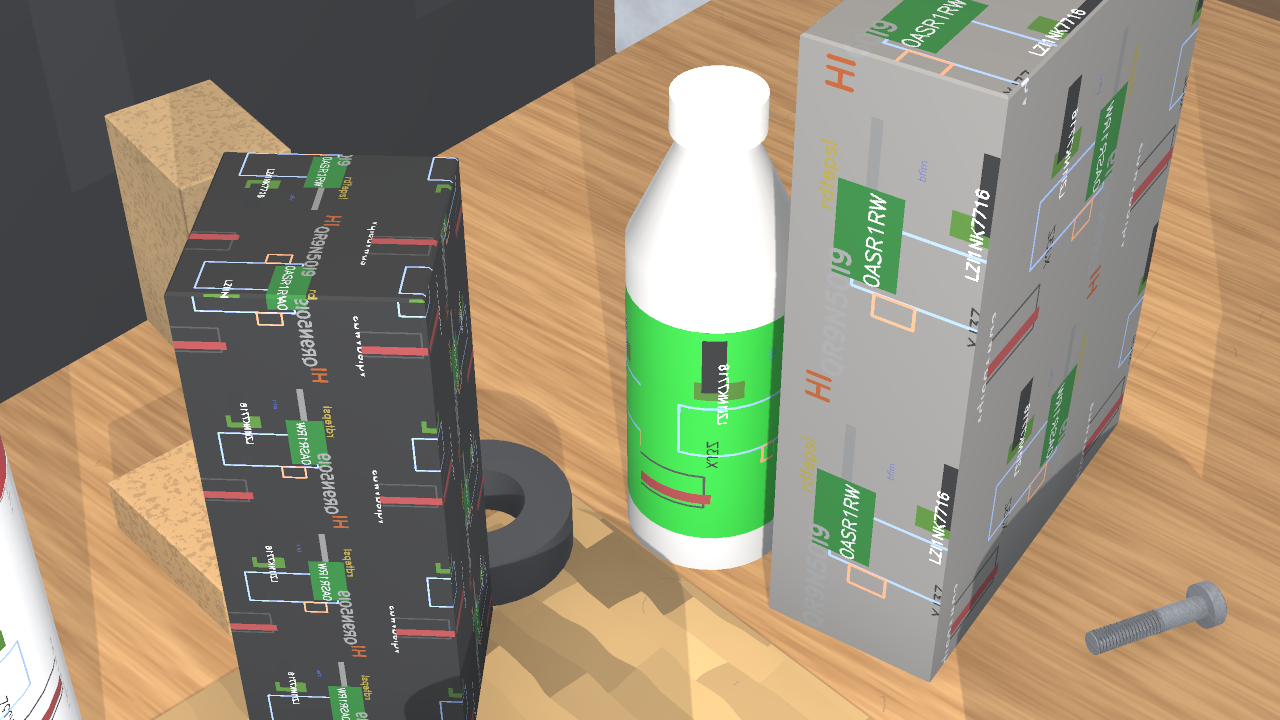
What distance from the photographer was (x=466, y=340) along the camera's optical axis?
1.775 ft

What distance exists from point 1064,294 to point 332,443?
0.752ft

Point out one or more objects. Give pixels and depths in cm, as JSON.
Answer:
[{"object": "box", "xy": [339, 432], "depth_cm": 49.1}]

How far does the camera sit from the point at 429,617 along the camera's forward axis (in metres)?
0.533

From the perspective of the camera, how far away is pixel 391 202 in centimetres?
49.6

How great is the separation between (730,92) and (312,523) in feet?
0.576

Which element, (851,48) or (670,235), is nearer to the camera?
(851,48)

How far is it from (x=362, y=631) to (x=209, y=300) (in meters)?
0.120

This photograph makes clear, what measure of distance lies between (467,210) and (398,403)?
0.339m

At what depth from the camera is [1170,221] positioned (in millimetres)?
805

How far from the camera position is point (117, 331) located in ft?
3.550

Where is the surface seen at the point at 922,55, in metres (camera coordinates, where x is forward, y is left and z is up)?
(0.483, -0.073, 0.078)

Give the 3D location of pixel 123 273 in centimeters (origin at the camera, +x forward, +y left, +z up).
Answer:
(106.7, 29.4, 4.9)

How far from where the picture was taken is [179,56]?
3.390ft

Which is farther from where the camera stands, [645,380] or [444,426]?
[645,380]

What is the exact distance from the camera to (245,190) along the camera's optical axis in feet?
1.644

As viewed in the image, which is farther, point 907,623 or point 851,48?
point 907,623

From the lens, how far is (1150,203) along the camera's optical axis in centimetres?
62.4
